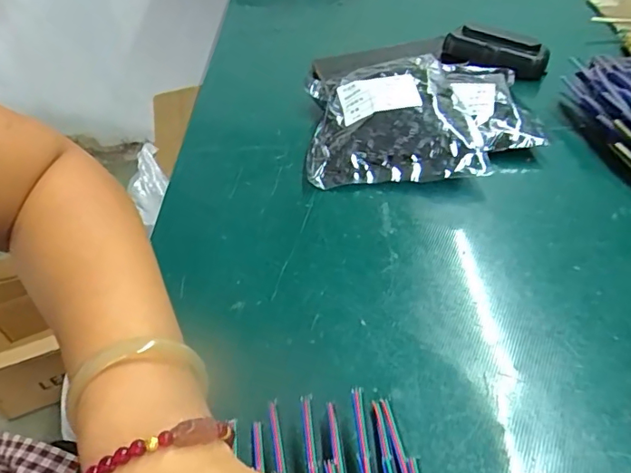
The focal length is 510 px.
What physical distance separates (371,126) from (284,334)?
20.9 cm

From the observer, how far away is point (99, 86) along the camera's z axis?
1.562 m

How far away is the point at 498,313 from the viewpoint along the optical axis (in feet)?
1.035

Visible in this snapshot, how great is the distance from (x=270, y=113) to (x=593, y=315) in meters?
0.342

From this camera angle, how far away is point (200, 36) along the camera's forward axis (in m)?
1.374

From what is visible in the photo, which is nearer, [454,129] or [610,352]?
[610,352]

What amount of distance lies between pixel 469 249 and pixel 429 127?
12.2cm

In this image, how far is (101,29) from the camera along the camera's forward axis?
4.802 feet

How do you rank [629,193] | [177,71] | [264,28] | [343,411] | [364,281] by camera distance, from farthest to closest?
[177,71] → [264,28] → [629,193] → [364,281] → [343,411]

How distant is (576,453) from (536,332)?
0.239ft

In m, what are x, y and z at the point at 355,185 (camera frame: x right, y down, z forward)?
(0.033, -0.042, 0.414)

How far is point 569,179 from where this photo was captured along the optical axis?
0.409 metres

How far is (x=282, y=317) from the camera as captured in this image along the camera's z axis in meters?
0.324

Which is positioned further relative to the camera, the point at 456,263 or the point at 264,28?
the point at 264,28

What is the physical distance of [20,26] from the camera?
1456 millimetres

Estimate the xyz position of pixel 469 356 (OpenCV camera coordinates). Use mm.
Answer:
(89, 69, 293)

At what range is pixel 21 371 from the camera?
103.6cm

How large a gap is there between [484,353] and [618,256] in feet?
0.412

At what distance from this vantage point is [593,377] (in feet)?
0.911

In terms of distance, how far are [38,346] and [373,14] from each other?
898 mm

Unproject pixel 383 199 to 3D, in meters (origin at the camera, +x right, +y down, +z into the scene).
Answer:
(0.054, -0.029, 0.404)

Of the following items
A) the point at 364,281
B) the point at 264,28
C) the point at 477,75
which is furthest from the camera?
the point at 264,28

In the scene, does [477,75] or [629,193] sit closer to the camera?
[629,193]
